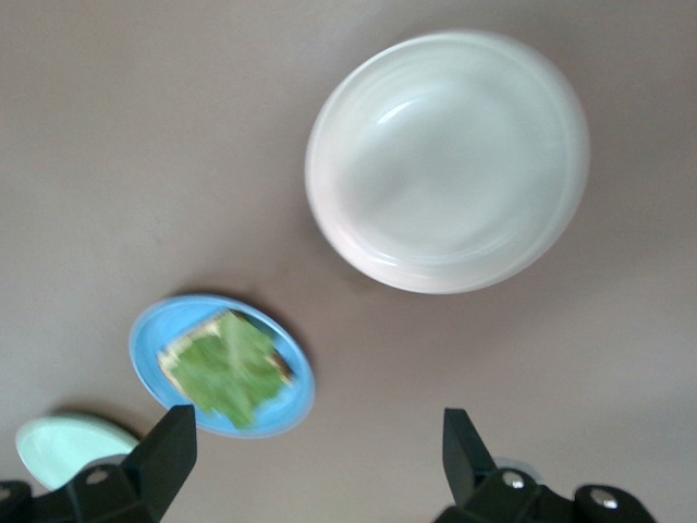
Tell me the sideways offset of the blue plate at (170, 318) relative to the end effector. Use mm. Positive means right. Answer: -173
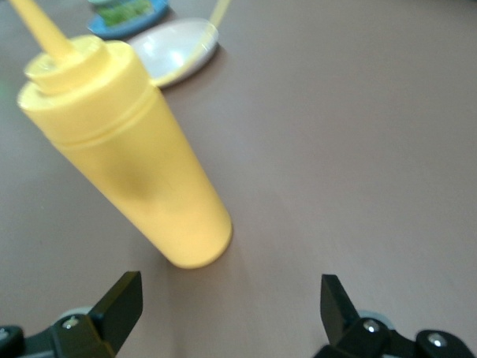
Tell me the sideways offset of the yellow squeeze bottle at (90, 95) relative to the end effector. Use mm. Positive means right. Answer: -61
